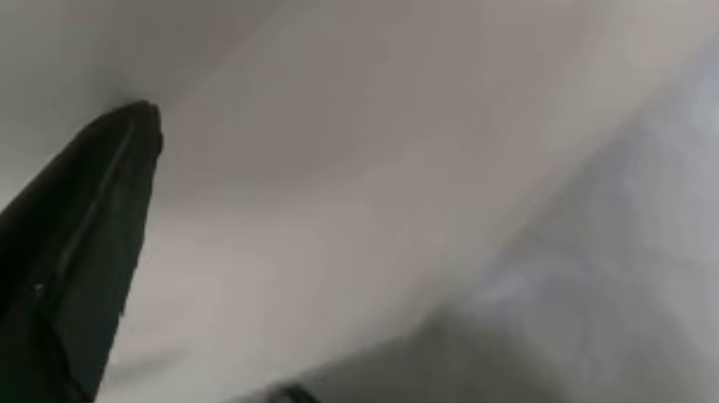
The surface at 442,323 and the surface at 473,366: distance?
0.049 m
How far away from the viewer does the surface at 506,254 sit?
0.732 m
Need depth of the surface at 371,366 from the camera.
0.777 m
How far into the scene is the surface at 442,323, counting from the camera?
0.750 m
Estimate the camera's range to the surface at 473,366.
0.736 m
